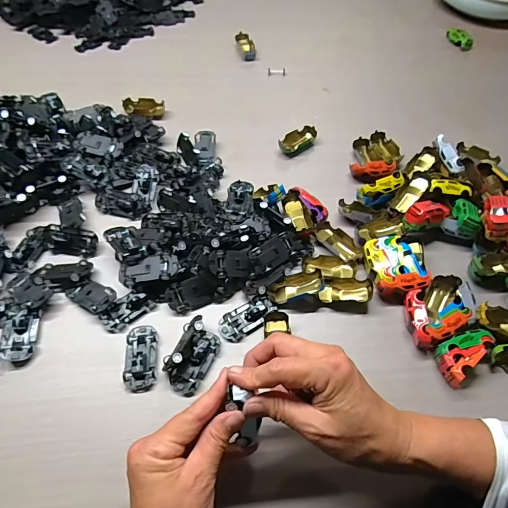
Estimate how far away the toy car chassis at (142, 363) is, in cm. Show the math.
Edges: (143, 325), (137, 393)
Actual size ≈ 6.9 cm
Size in pixels = √((143 − 137)² + (393 − 325)²) = 68 px
Focal length ≈ 370 px
Distance = focal length × actual size / size in pixels = 370 × 6.9 / 68 = 37.5 cm
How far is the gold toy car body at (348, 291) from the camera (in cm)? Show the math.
Edges: (318, 291), (373, 290)
Actual size ≈ 6.3 cm
Size in pixels = √((373 − 318)² + (291 − 290)²) = 55 px
Distance = focal length × actual size / size in pixels = 370 × 6.3 / 55 = 42.4 cm
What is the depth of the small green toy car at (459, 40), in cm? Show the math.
Edges: (447, 30), (472, 47)
Actual size ≈ 6.0 cm
Size in pixels = √((472 − 447)² + (47 − 30)²) = 30 px
Distance = focal length × actual size / size in pixels = 370 × 6.0 / 30 = 74.0 cm
